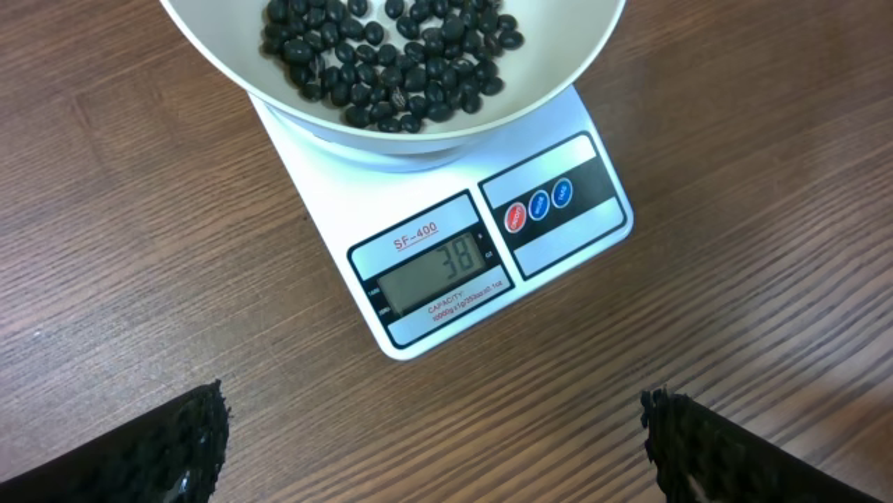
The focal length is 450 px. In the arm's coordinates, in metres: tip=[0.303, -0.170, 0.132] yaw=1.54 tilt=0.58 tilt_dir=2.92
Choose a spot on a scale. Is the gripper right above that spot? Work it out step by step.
Scale: pixel (451, 236)
Where the gripper would land: (412, 351)
Error right in the picture ≈ 0.017 m
Error up in the picture ≈ 0.057 m
Picture right, in the arm's axes = (cos(yaw), sin(yaw)) = (cos(1.54), sin(1.54)) = (0.031, 1.000)
Picture up, in the arm's axes = (-sin(yaw), cos(yaw)) = (-1.000, 0.031)
Move = error right · picture right + error up · picture up = 0.017 · (0.031, 1.000) + 0.057 · (-1.000, 0.031) = (-0.056, 0.019) m
Goal = tip + move = (0.303, -0.170) + (-0.056, 0.019) = (0.247, -0.151) m
Distance to move = √((-0.056)² + 0.019²) = 0.059 m
Lined up (within 0.02 m)? 0.059 ≥ 0.02, so no
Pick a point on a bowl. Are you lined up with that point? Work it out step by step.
Bowl: pixel (565, 27)
Where the gripper would land: (412, 351)
Error right in the picture ≈ 0.057 m
Error up in the picture ≈ 0.137 m
Picture right, in the arm's axes = (cos(yaw), sin(yaw)) = (cos(1.54), sin(1.54)) = (0.031, 1.000)
Picture up, in the arm's axes = (-sin(yaw), cos(yaw)) = (-1.000, 0.031)
Move = error right · picture right + error up · picture up = 0.057 · (0.031, 1.000) + 0.137 · (-1.000, 0.031) = (-0.135, 0.061) m
Goal = tip + move = (0.303, -0.170) + (-0.135, 0.061) = (0.168, -0.109) m
Distance to move = √((-0.135)² + 0.061²) = 0.148 m
Lined up (within 0.02 m)? 0.148 ≥ 0.02, so no
